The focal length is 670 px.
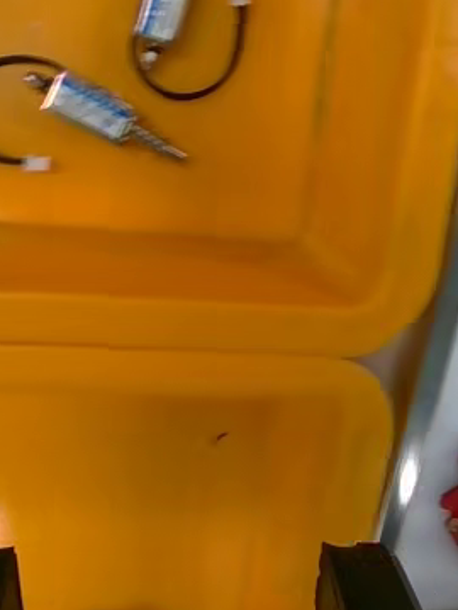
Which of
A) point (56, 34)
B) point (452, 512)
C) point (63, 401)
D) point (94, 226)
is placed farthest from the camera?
point (452, 512)

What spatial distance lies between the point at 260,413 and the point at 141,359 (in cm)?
10.0

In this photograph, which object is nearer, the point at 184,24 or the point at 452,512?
the point at 184,24

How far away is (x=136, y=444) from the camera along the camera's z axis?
0.276 metres

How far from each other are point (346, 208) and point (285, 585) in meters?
0.148

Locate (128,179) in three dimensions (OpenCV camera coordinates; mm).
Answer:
(-37, -46, 241)

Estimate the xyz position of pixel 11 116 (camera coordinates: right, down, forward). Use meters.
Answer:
(-0.077, -0.066, 0.226)

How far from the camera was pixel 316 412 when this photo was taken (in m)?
0.238

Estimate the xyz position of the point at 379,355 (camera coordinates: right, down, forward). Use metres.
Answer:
(0.061, 0.020, 0.282)

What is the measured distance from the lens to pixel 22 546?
0.922 ft

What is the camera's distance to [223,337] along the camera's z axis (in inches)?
7.80

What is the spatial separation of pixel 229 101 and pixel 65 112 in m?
0.061

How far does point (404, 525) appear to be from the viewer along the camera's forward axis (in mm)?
312

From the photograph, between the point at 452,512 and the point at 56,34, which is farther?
the point at 452,512

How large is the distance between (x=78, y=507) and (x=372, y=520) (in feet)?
0.397

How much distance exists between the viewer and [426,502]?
31.1 centimetres

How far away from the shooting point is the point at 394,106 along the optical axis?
0.647 ft

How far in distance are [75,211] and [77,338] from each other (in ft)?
0.227

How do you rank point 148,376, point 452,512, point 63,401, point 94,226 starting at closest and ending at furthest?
point 148,376, point 94,226, point 63,401, point 452,512

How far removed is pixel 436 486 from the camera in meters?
0.309

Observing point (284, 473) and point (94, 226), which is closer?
point (94, 226)

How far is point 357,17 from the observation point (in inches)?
8.76
